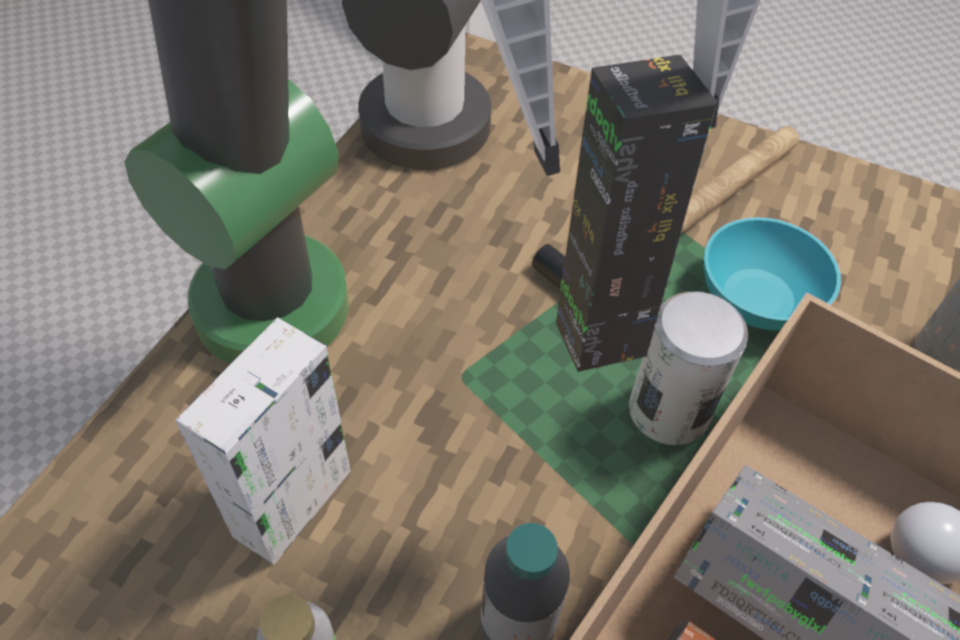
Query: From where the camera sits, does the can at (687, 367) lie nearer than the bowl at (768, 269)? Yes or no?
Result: Yes
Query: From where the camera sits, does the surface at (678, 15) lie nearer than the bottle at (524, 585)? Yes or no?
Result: No
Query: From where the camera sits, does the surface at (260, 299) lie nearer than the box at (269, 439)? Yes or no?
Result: No
